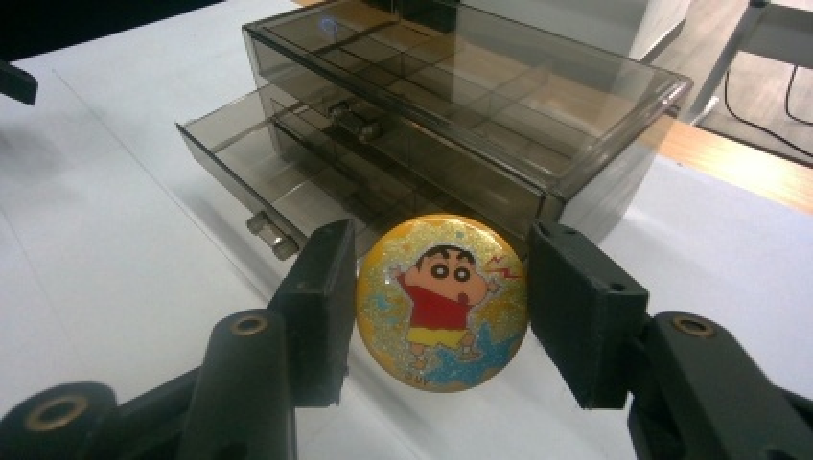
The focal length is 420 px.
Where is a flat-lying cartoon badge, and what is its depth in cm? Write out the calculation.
Position in the image: (441, 309)
Opposite edges: (441, 215), (441, 390)
Apparent size = 390 - 215 = 175 px
Real size ≈ 3.6 cm
Depth = focal length · real size / apparent size = 420 · 3.6 / 175 = 8.6 cm
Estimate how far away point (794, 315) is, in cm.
23.5
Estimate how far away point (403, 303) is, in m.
0.09
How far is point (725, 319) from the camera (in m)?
0.23
